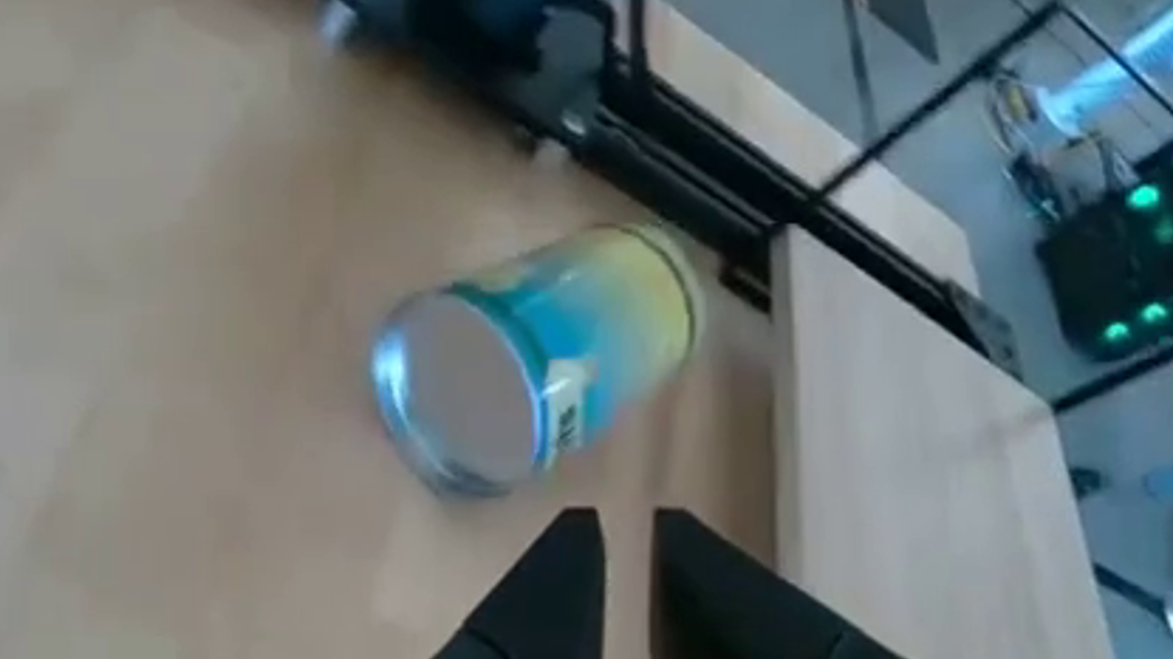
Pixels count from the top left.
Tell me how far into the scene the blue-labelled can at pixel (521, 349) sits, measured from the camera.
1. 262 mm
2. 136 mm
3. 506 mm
1. 262 mm
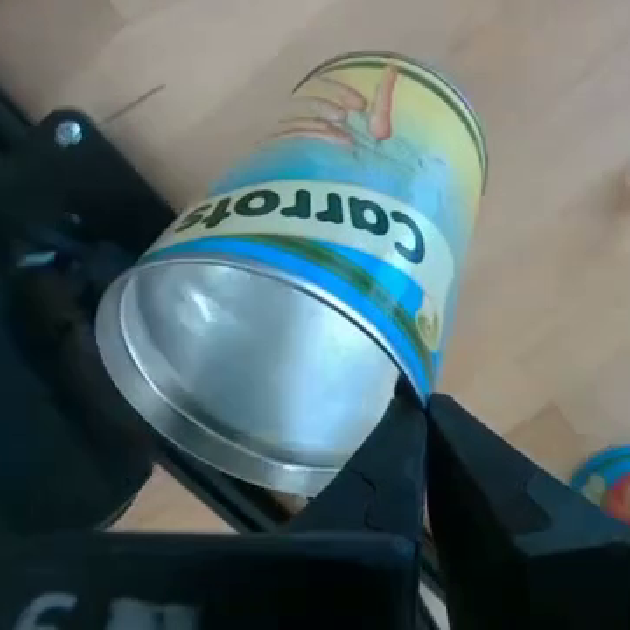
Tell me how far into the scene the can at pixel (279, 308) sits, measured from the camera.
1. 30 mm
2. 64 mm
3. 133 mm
3. 133 mm
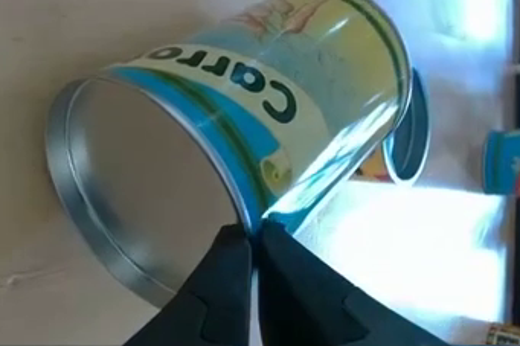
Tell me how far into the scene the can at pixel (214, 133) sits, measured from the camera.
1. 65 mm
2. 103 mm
2. 103 mm
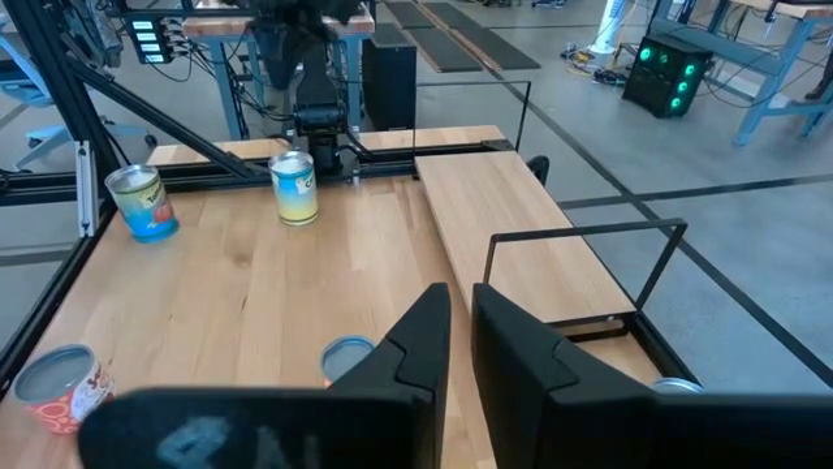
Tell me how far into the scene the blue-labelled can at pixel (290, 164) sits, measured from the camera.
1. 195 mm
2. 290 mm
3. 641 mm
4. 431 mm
3. 641 mm
